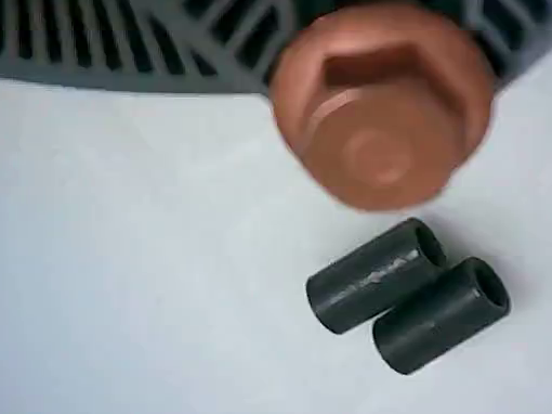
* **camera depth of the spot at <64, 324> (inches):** 8
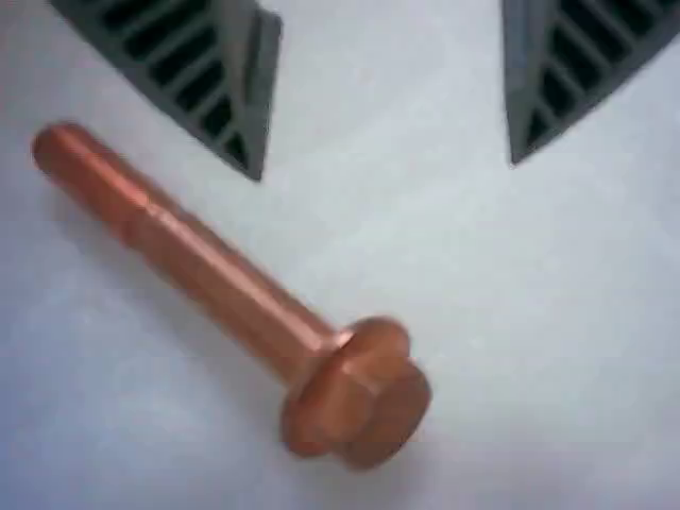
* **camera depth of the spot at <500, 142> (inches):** 5
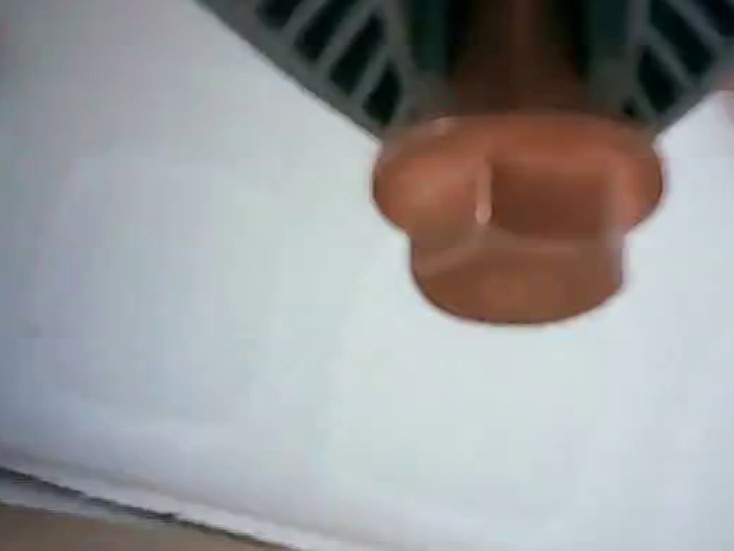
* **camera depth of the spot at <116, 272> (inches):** 9
